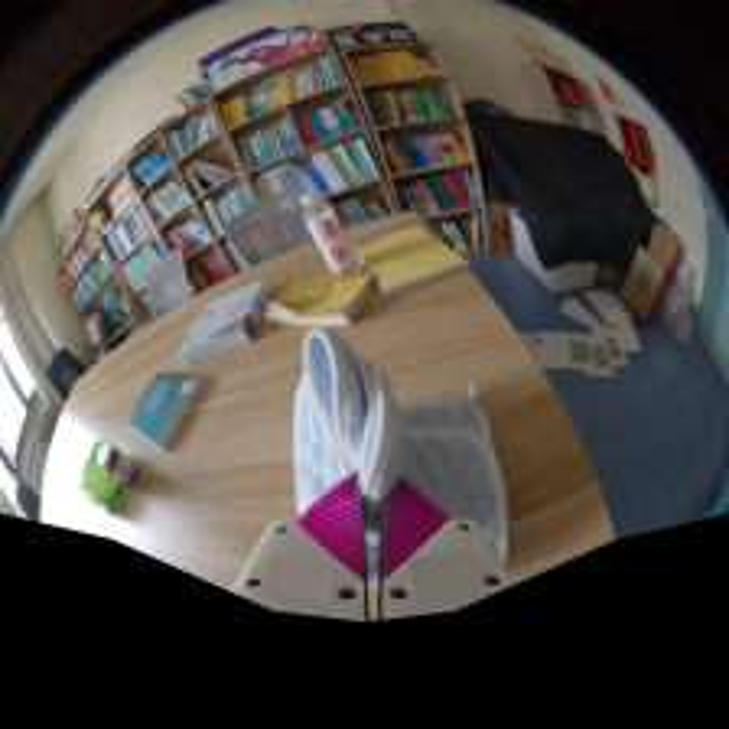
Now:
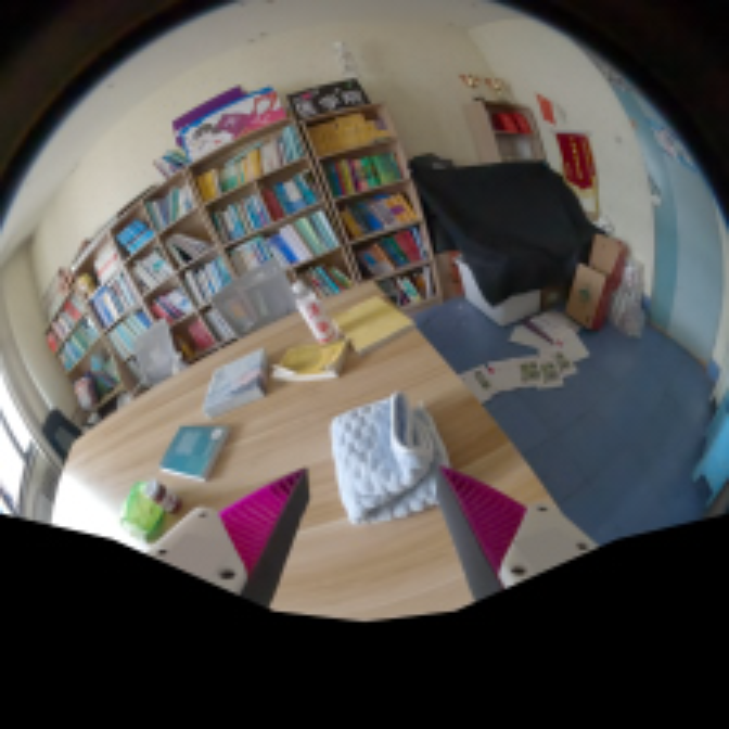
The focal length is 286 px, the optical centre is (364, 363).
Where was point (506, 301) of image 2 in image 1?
[561, 266]
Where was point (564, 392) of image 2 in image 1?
[613, 384]
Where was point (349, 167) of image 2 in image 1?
[395, 99]
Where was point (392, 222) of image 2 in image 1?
[441, 161]
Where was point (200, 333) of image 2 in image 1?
[216, 264]
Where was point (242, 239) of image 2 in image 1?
[269, 164]
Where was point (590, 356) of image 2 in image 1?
[641, 350]
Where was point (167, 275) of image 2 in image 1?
[184, 203]
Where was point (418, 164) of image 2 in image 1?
[472, 106]
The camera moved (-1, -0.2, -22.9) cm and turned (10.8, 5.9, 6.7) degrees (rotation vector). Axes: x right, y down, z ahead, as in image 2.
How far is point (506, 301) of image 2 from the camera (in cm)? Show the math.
In image 1: (561, 266)
Lens distortion: too large to triangulate
Depth by eye ~ 167.3 cm
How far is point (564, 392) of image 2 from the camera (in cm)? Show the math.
In image 1: (613, 384)
Lens distortion: too large to triangulate
Depth by eye ~ 122.4 cm
